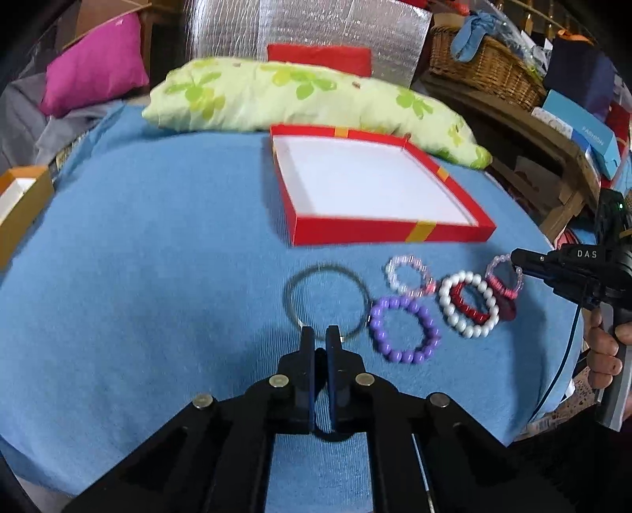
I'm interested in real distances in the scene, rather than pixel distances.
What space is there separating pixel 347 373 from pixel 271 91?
448 millimetres

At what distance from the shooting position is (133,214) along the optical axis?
20.6cm

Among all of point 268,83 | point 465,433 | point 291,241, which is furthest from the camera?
point 268,83

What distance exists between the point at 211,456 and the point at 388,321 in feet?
0.50

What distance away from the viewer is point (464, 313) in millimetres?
187

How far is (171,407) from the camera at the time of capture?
0.12 metres

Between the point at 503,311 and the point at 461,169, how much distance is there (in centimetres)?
43.4

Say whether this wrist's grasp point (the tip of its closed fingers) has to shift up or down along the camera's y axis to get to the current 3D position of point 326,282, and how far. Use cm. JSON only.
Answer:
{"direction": "up", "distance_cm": 2.6}

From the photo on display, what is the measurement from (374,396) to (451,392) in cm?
12.6

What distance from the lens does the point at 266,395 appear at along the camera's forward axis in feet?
0.23

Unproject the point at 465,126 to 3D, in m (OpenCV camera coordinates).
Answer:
(0.426, -0.410, 0.500)

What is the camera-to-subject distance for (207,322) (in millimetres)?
152

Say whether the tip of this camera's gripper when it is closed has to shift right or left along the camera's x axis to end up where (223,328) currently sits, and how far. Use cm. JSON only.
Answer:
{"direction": "left", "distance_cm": 6.2}

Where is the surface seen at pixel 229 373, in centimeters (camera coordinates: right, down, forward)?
(-5.4, 6.5, 13.6)

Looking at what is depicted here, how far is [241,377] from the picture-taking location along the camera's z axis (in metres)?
0.14

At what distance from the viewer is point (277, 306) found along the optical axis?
0.555 ft

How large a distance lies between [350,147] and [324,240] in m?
0.25

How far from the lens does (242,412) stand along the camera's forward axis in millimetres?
60

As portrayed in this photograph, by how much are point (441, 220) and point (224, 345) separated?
10.88 inches

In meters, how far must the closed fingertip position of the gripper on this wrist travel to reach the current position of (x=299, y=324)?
0.03

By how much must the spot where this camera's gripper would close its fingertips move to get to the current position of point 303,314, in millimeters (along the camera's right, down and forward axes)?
(-8, -4, 38)

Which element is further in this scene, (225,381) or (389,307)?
(389,307)

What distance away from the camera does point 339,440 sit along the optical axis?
0.12 metres

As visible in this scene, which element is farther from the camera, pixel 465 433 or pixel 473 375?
pixel 473 375

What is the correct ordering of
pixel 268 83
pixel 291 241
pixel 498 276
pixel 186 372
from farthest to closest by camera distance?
pixel 268 83, pixel 498 276, pixel 291 241, pixel 186 372

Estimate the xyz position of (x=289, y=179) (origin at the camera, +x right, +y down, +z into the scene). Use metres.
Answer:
(-0.031, -0.108, 0.271)

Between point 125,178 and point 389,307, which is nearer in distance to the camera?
point 389,307
